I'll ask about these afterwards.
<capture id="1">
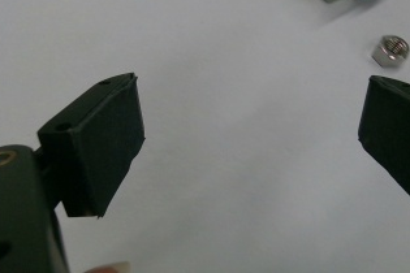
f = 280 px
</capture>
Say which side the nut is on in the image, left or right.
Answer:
Right.
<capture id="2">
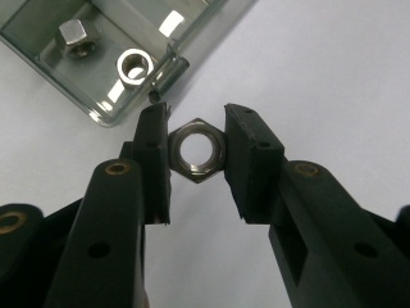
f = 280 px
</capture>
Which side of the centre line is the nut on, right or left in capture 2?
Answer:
Left.
